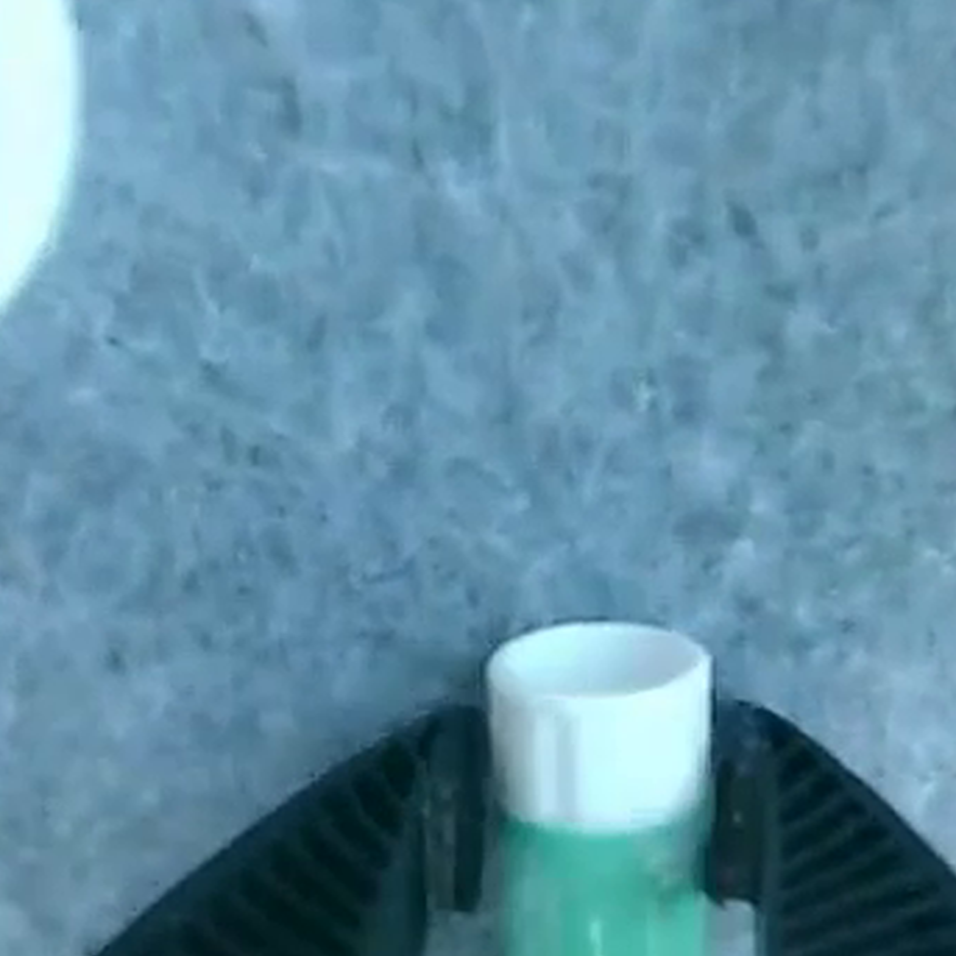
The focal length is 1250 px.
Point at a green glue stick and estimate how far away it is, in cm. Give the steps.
Pixel: (597, 703)
Opposite edges: (505, 900), (703, 900)
Size in pixels = 703 − 505 = 198 px
True size ≈ 1.8 cm
Distance = focal length × true size ÷ size in pixels = 1250 × 1.8 ÷ 198 = 11.4 cm
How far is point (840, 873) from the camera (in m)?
0.10
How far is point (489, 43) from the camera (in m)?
0.11
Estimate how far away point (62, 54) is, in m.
0.11
